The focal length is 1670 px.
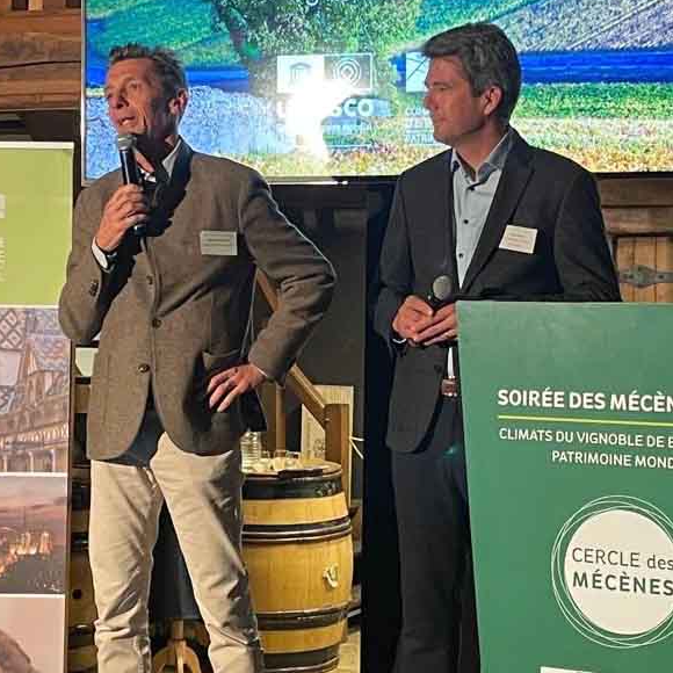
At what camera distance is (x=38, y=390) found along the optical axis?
5.13 m

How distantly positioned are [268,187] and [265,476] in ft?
6.98

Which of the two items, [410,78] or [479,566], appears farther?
[410,78]

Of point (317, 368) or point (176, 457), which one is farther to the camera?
point (317, 368)

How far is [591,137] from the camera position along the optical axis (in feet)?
13.7

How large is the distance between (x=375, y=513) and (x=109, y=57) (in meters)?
1.43

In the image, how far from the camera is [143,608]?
13.7 feet

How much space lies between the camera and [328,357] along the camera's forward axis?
388 inches

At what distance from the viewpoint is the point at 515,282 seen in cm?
409

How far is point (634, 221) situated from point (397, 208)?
4890mm

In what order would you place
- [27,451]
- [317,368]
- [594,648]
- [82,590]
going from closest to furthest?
[594,648]
[27,451]
[82,590]
[317,368]

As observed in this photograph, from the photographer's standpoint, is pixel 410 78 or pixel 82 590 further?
pixel 82 590

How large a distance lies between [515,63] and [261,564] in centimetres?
269

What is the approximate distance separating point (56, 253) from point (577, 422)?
95.1 inches

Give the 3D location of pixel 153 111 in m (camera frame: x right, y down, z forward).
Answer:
(-0.48, -0.59, 4.40)

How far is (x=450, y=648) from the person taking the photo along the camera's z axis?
4.16 metres

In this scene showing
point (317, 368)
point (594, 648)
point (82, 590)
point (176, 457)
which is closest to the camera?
point (594, 648)

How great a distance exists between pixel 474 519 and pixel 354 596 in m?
5.46

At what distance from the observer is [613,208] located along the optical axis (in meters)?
9.05

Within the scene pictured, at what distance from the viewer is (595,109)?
4.17 metres

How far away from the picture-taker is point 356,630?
850 centimetres

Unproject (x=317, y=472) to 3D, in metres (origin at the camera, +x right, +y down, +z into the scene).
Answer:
(-0.07, 0.51, 6.28)

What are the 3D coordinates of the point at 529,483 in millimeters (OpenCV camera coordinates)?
(358, 271, 3108)
